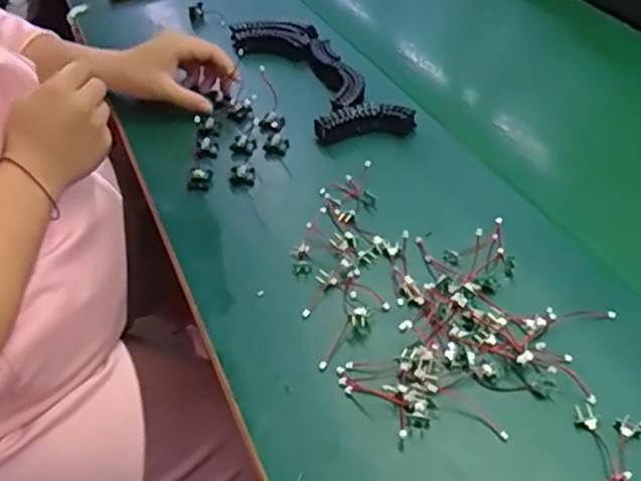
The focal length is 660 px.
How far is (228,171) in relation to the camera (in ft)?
2.123

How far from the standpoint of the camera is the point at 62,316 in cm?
59.1

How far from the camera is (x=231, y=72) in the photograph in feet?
2.406

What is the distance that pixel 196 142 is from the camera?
0.674 metres

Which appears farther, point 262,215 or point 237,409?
point 262,215

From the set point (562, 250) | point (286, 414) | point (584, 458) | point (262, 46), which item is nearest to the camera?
point (584, 458)

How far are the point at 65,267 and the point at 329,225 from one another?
0.807 feet

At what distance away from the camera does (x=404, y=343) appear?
0.473 m

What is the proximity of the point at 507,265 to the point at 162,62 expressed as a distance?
0.426 m

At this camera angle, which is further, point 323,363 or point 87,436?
point 87,436

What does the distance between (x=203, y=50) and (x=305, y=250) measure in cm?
30.1

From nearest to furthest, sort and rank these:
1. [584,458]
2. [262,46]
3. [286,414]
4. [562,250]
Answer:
[584,458]
[286,414]
[562,250]
[262,46]

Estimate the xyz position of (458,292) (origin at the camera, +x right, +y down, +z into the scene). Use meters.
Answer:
(0.104, 0.039, 0.500)

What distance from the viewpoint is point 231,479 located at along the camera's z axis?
0.644 metres

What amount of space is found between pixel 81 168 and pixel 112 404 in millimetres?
219

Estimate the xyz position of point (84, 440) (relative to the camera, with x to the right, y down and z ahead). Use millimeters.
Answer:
(-216, 183, 608)

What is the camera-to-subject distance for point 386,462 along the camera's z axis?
0.413m

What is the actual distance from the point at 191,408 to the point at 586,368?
1.297 ft

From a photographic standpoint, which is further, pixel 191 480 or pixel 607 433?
pixel 191 480

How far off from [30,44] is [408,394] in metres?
0.638

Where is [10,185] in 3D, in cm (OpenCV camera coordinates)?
(-26.0, -4.6, 55.7)

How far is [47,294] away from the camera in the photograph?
23.09 inches

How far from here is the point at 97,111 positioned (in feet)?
1.982
